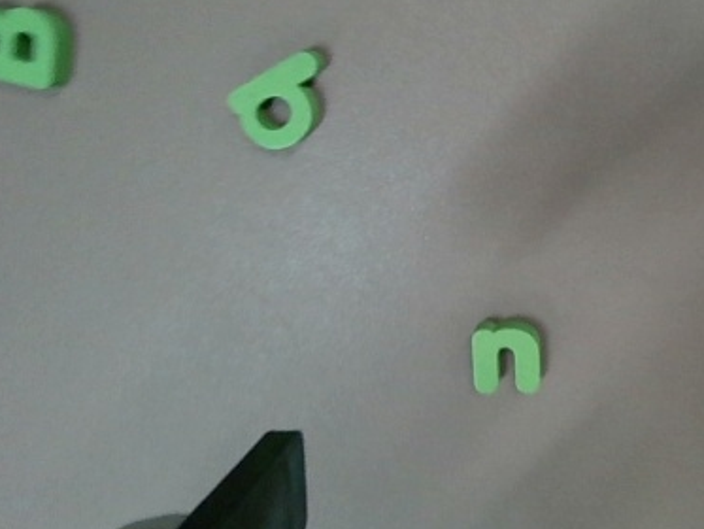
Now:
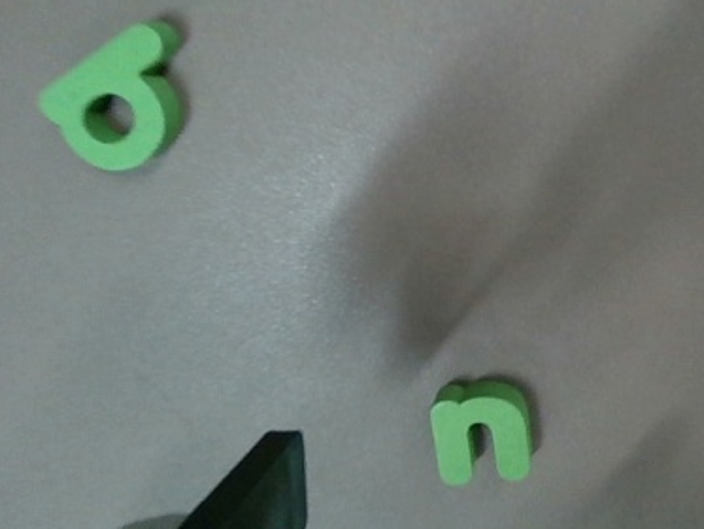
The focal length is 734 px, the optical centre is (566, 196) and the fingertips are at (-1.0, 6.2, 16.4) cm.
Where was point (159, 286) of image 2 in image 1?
[285, 237]
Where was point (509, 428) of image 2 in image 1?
[528, 353]
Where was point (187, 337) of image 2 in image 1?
[297, 276]
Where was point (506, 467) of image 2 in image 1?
[523, 383]
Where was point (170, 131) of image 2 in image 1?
[313, 124]
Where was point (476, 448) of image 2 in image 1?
[502, 367]
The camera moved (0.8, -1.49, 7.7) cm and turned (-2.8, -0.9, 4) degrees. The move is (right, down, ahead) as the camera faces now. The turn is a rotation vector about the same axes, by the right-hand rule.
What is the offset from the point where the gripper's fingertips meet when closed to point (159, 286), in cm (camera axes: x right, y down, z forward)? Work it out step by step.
Match in image 1: (285, 237)
Lens distortion: small
Corrected for the turn = (285, 237) rotated by (2.8, 0.9, -4) degrees = (301, 220)
Disparity in x = 301 − 159 = 142 px
Pixels from centre = 301 − 566 = -265 px
Depth = (focal length × move right − pixels from centre × move ahead) / disparity = (734 × 0.8 − (-265) × 7.7) / 142 = (587.2 − (-2040.5)) / 142 = 2627.7 / 142 = 18.5 cm
Right of the camera = (x − centre x) × depth / focal length = (159 − 566) × 18.5 / 734 = -10.3 cm
Down from the camera = (y − centre y) × depth / focal length = (286 − 196) × 18.5 / 734 = 2.3 cm
Offset = (right, down, depth) − fingertips = (-10.3, 2.3, 18.5) − (-1.0, 6.2, 16.4) = (-9.3, -3.9, 2.1) cm
Would closing now pinch that exact spot? no
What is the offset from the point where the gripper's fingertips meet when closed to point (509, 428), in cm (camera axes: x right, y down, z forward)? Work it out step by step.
Match in image 1: (528, 353)
Lens distortion: small
Corrected for the turn = (528, 353) rotated by (2.8, 0.9, -4) degrees = (550, 318)
Disparity in y = 318 − 428 = -110 px
Pixels from centre = 318 − 196 = 122 px
Depth = (focal length × move down − pixels from centre × move ahead) / disparity = (734 × (-1.49) − 122 × 7.7) / (-110) = (-1093.66 − 939.4) / (-110) = -2033.06 / (-110) = 18.5 cm
Right of the camera = (x − centre x) × depth / focal length = (509 − 566) × 18.5 / 734 = -1.4 cm
Down from the camera = (y − centre y) × depth / focal length = (428 − 196) × 18.5 / 734 = 5.8 cm
Offset = (right, down, depth) − fingertips = (-1.4, 5.8, 18.5) − (-1.0, 6.2, 16.4) = (-0.4, -0.4, 2.1) cm
Would closing now pinch that exact spot? no
